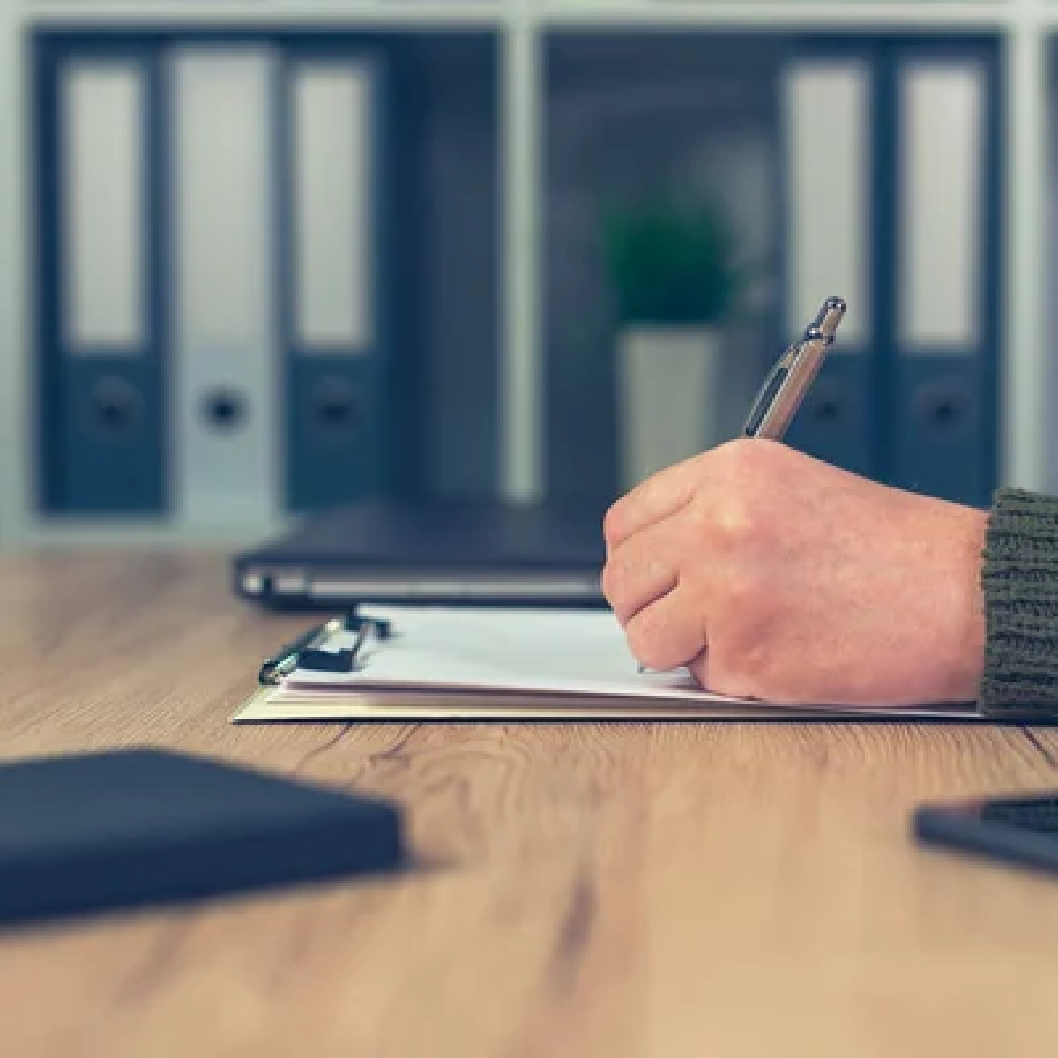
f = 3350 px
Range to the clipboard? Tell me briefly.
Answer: About 3.8 feet from the camera.
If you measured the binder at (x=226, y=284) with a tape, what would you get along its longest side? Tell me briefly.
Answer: close to 1.0 feet
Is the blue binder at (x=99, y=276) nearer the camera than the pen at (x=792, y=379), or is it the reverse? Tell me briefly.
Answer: I'd say the pen.
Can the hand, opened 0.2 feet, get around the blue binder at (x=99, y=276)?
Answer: No.
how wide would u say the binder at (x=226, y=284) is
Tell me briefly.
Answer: roughly 0.2 feet
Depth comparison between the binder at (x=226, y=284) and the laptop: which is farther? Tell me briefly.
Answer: Farther: the binder
